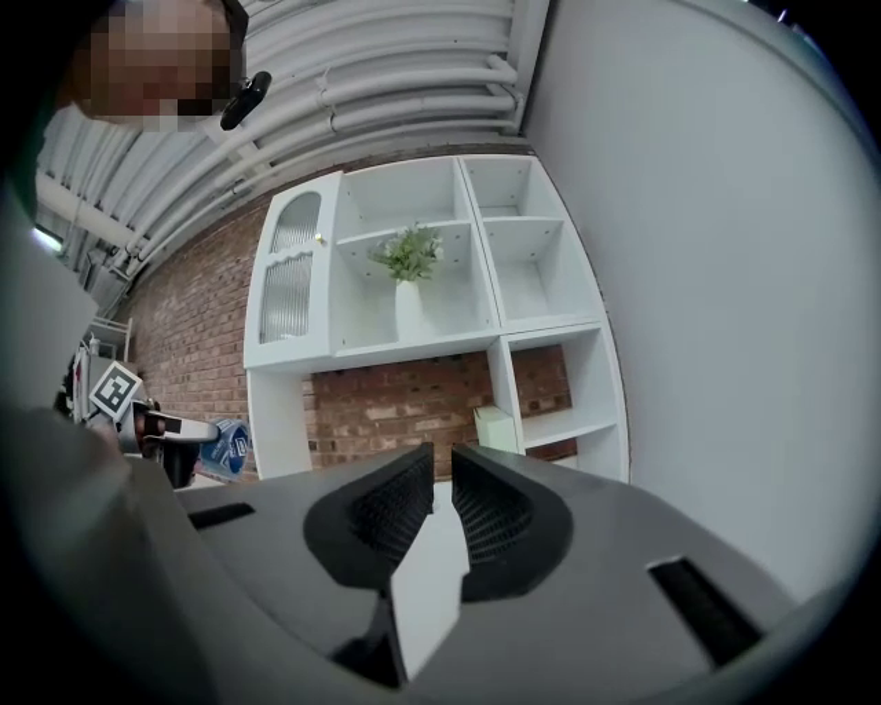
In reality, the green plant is 15.0 cm wide.
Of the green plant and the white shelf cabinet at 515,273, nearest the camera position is the green plant.
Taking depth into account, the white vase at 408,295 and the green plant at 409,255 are 10.7 cm apart.
